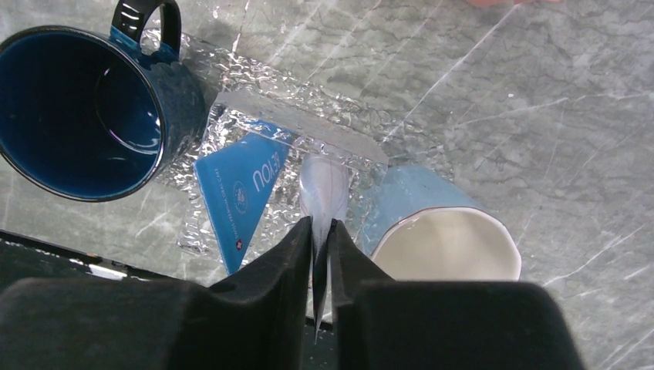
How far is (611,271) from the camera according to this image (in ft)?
1.052

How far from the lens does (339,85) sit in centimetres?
25.5

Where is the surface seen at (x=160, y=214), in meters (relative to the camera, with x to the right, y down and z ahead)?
(-0.146, 0.026, 0.283)

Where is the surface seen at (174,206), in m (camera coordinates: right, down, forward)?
(-0.133, 0.020, 0.281)

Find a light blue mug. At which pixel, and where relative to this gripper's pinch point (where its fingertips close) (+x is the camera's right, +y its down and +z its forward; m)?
[440,247], offset (0.082, 0.027, 0.088)

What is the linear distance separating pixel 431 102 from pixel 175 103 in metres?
0.183

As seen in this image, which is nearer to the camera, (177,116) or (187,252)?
(177,116)

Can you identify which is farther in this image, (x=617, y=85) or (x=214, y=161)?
(x=617, y=85)

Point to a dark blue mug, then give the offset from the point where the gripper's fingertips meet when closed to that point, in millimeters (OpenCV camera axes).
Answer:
(78, 108), offset (-164, -69, 71)

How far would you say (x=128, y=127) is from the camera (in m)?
0.245

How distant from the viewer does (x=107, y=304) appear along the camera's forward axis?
32mm

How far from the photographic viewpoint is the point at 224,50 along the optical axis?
0.799 feet

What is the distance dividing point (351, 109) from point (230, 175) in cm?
14.9

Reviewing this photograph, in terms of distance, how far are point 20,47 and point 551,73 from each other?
1.109ft

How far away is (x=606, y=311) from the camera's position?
0.336 m

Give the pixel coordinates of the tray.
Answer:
(263, 85)

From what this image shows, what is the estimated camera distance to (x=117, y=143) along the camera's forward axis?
0.241 meters

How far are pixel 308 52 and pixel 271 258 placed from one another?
192 mm

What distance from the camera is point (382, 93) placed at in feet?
0.849
